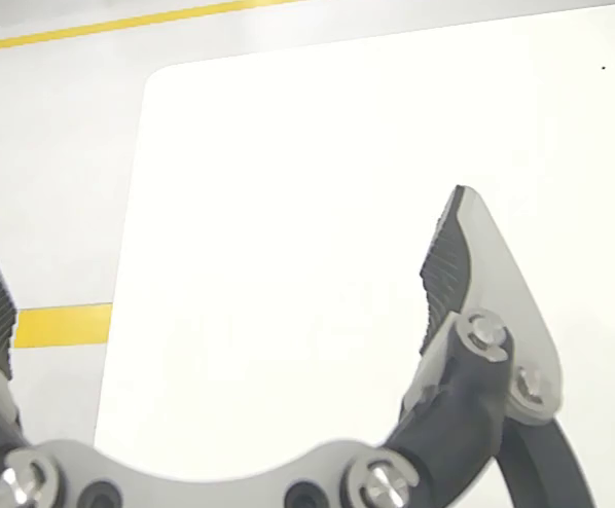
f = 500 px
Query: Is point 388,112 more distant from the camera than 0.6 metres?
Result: no
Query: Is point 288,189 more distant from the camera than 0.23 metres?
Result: yes
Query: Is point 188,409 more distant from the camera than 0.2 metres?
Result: yes
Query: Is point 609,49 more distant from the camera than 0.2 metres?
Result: yes
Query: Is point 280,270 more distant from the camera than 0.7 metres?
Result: no
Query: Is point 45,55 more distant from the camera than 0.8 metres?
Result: yes
